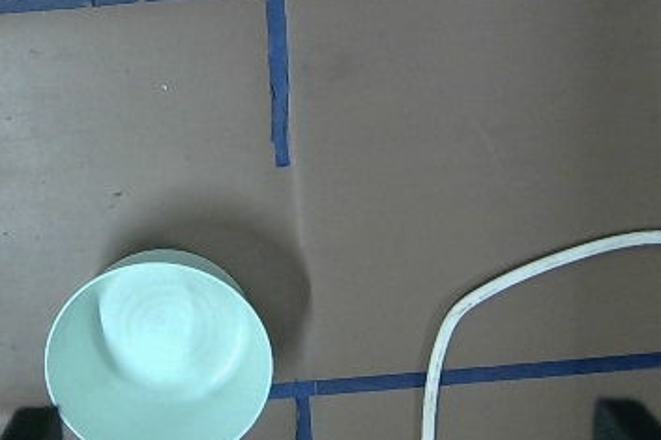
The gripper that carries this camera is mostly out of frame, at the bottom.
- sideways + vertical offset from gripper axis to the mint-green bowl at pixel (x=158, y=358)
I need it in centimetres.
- 7.1 cm to the left / 11.6 cm down
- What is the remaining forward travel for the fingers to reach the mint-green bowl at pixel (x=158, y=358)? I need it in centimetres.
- Roughly 32.7 cm
